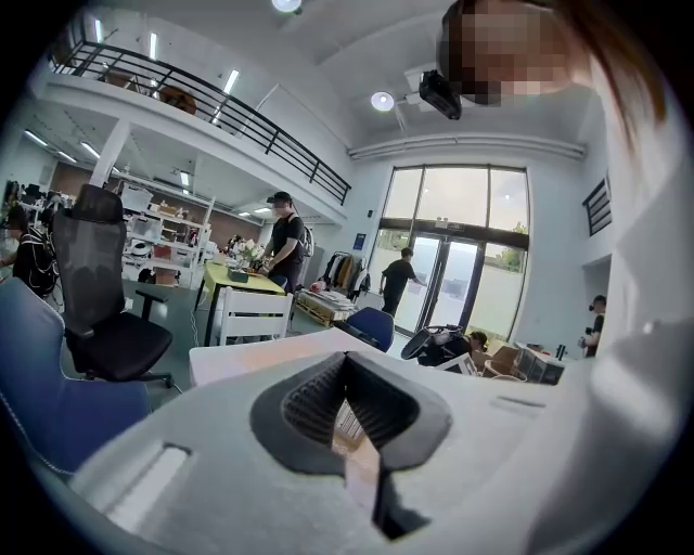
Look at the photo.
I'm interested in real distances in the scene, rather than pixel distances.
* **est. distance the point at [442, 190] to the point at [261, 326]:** 448.6 cm
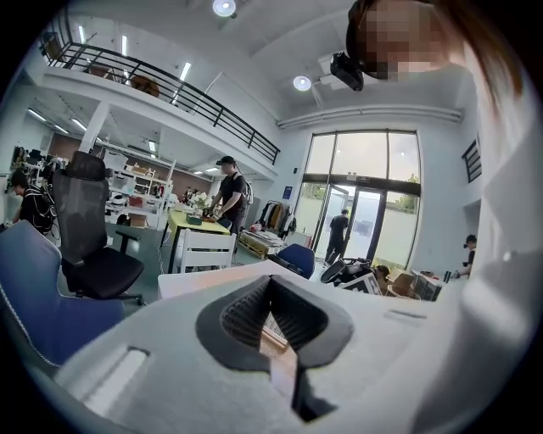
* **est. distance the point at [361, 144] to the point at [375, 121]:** 84.1 cm
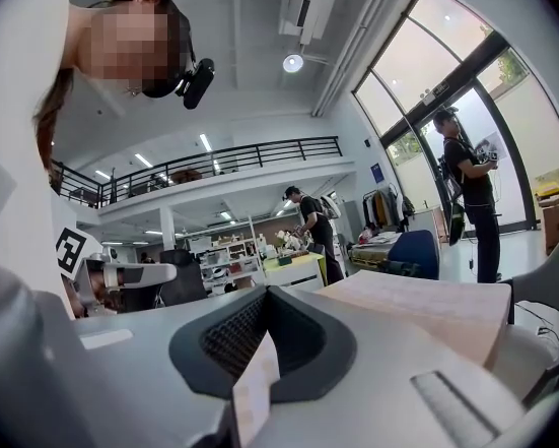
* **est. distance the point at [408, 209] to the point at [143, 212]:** 608.8 cm
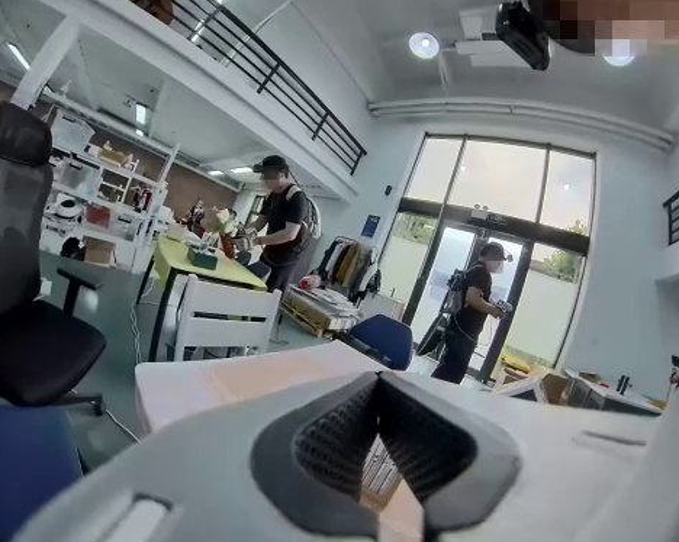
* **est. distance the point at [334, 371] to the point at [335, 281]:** 332.3 cm
